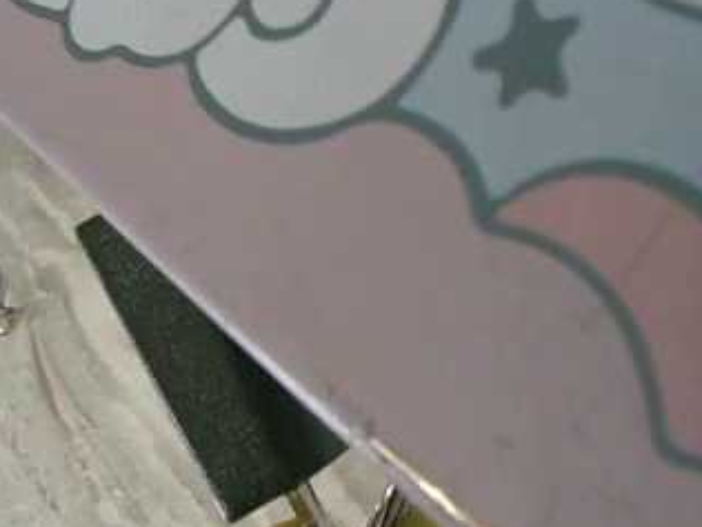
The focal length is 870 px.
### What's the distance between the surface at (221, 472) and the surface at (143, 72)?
Around 3.7 cm, point to point.

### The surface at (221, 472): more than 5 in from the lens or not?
no

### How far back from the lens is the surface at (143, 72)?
Approximately 6.3 cm.

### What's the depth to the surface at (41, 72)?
Somewhere near 7.0 cm.

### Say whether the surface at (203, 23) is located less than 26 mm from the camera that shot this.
no

